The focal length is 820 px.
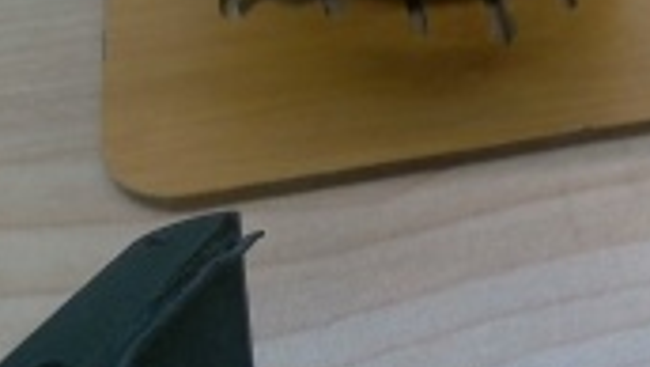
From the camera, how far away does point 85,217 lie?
146mm

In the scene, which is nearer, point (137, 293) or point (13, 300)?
point (137, 293)

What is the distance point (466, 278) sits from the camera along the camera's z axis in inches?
5.16

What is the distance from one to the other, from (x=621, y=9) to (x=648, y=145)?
31 millimetres

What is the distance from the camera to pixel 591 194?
0.449 ft

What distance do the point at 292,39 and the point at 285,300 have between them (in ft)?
0.17

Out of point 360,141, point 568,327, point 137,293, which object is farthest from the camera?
point 360,141

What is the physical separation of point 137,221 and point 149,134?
0.02 m

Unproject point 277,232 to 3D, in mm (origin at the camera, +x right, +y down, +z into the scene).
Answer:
(-7, 8, 140)

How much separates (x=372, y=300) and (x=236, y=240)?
42 millimetres

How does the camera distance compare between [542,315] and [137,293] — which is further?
[542,315]

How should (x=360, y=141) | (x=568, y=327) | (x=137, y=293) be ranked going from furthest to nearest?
(x=360, y=141)
(x=568, y=327)
(x=137, y=293)

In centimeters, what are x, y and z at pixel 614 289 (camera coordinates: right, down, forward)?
(4.7, 1.7, 12.6)

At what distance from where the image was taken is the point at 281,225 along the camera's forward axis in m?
0.14

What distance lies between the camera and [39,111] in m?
0.16

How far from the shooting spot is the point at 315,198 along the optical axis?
143mm

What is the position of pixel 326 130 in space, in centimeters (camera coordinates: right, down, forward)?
(0.1, -0.9, 14.7)

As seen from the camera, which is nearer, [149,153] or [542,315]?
[542,315]

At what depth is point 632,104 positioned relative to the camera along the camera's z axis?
0.468 ft

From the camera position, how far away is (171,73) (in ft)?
0.52

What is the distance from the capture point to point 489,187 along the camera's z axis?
140mm

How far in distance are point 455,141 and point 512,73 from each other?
0.061ft
